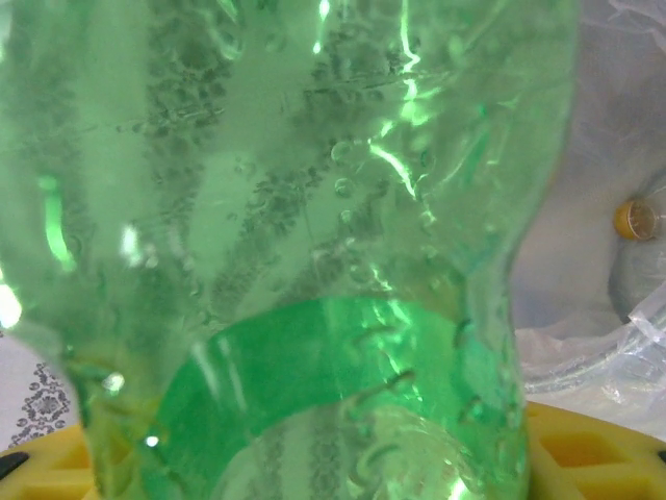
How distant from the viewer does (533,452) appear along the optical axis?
67 millimetres

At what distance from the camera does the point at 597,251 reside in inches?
17.71

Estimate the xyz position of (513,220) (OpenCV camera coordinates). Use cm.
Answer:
(17.8, -3.4, 40.3)

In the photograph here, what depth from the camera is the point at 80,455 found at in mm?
70

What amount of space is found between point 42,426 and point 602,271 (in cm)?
88.5

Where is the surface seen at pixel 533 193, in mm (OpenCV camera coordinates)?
(198, -61, 404)

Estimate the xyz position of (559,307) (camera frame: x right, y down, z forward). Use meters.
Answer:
(0.238, 0.056, 0.428)

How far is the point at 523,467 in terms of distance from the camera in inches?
2.67

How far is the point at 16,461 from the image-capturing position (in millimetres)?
61

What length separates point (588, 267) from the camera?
17.63 inches

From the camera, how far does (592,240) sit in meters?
0.448

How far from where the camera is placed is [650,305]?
0.513ft

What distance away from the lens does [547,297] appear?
1.402ft
